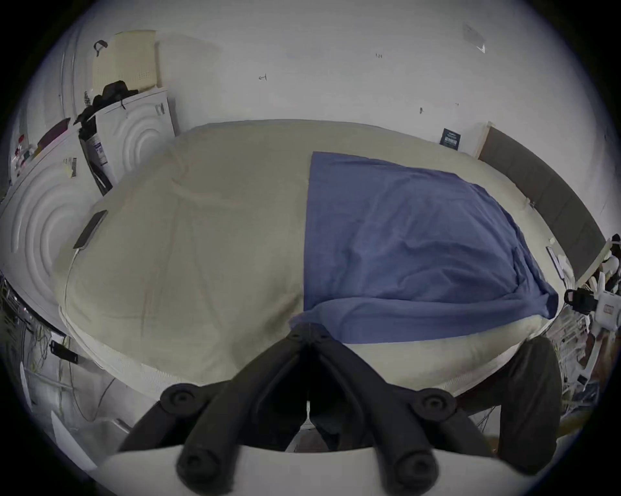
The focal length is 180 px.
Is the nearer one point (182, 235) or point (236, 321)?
point (236, 321)

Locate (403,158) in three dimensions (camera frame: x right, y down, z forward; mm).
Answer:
(305, -301, 513)

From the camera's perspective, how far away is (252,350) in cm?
15.9

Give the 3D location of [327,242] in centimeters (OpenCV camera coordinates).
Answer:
(2.3, -1.0, 25.2)

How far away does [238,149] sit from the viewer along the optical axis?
0.478 meters

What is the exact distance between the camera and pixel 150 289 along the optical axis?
18.5 centimetres

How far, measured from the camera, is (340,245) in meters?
0.248

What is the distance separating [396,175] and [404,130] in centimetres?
88.5

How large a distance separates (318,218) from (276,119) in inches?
36.99

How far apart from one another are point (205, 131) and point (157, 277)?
2.932 ft

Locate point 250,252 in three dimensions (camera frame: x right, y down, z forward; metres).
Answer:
(-0.080, 0.005, 0.235)

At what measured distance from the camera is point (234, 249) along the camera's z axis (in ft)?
0.776

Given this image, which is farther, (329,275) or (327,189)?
(327,189)

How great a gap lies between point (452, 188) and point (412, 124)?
33.88 inches

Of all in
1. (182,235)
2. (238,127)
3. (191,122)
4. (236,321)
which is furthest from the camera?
(191,122)

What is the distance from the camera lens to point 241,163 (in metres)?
0.409

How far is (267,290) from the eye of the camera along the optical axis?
0.202 meters

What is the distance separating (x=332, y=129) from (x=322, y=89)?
369mm

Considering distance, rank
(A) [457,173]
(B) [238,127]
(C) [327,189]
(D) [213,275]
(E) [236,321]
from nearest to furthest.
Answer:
(E) [236,321]
(D) [213,275]
(C) [327,189]
(A) [457,173]
(B) [238,127]

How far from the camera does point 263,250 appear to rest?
23.8 centimetres

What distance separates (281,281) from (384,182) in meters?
0.318

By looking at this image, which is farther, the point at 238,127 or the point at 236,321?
the point at 238,127

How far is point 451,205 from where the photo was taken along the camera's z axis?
1.105 feet
